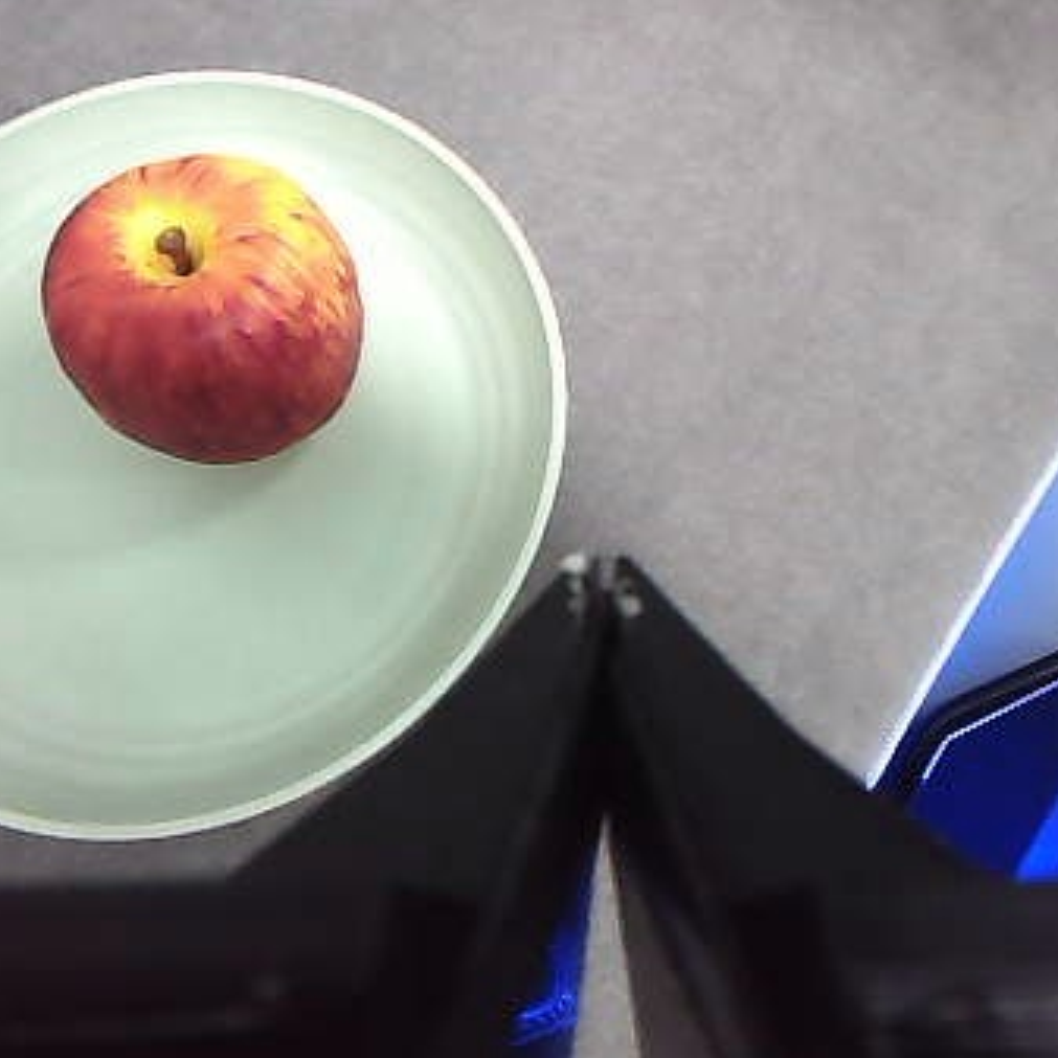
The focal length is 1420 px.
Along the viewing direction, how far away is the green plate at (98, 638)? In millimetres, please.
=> 360 mm.
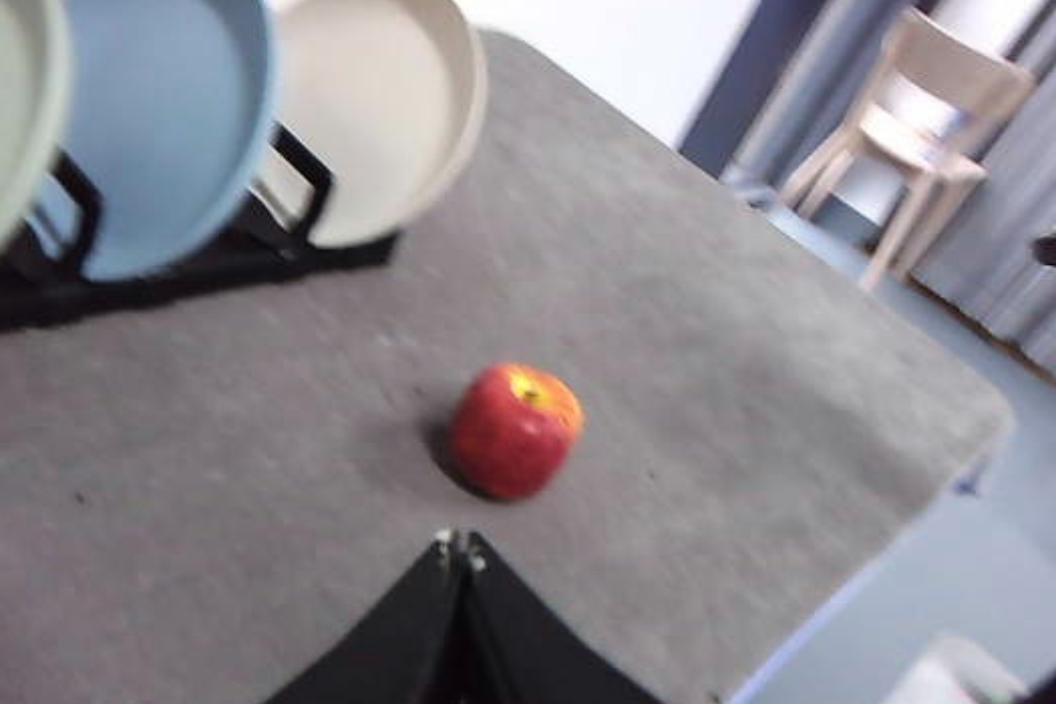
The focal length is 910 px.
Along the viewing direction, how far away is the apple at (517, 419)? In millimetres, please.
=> 491 mm.
